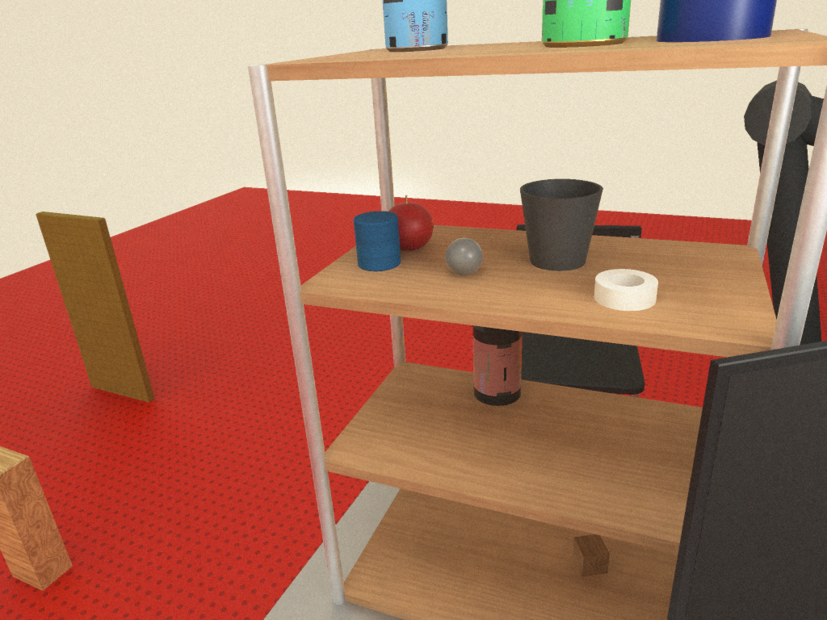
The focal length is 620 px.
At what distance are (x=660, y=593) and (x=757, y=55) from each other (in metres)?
0.670

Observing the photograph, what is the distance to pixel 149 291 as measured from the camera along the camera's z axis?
4.113 meters

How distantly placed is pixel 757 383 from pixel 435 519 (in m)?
0.641

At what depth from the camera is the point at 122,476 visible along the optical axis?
237.8 centimetres

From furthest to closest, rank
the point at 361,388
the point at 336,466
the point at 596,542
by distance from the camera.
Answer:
the point at 361,388 > the point at 596,542 > the point at 336,466

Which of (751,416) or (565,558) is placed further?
(565,558)

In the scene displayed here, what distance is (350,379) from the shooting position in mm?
2933

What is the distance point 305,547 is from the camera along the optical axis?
1999 millimetres

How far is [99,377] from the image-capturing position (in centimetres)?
293.4

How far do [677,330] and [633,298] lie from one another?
50 mm

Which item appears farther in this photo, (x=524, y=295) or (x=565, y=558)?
(x=565, y=558)

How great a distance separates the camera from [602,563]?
0.825 metres

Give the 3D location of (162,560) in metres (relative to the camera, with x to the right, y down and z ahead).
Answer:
(-0.806, 0.806, 1.984)

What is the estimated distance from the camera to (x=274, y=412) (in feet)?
8.909

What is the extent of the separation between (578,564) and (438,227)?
0.496 metres

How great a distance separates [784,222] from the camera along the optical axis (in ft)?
2.401

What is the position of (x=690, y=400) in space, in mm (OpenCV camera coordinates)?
(1180, 383, 2625)
